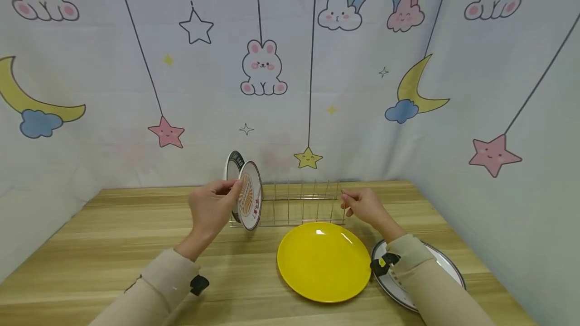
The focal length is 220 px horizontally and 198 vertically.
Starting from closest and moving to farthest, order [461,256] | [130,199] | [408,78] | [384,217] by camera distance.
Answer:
1. [384,217]
2. [461,256]
3. [408,78]
4. [130,199]

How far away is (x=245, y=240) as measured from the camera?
529 mm

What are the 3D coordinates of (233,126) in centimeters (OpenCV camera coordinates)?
(-16.9, -11.3, 62.0)

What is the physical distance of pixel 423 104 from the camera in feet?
2.061

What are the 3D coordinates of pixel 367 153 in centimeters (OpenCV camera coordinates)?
(22.9, -3.4, 68.6)

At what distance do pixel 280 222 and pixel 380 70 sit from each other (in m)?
0.502

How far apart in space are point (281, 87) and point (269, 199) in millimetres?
347

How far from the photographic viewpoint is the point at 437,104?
24.38 inches

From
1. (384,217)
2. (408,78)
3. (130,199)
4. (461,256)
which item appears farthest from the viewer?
(130,199)

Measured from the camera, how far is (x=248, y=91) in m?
0.569

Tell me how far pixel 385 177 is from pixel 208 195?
0.575m

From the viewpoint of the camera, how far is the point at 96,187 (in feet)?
2.262

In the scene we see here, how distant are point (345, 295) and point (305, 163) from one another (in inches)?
15.98

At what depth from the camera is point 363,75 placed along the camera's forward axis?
0.560 metres

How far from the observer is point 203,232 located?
14.21 inches

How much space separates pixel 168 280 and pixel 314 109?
0.509 metres

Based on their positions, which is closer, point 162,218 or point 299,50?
point 299,50

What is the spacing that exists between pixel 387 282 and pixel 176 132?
64.5cm

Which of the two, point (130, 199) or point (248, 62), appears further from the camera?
point (130, 199)

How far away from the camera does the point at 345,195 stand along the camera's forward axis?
541 millimetres

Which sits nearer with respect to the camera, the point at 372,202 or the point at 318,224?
the point at 372,202

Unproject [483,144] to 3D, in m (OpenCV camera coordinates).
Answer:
(0.438, -0.046, 0.511)

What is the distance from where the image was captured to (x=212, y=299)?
0.418m
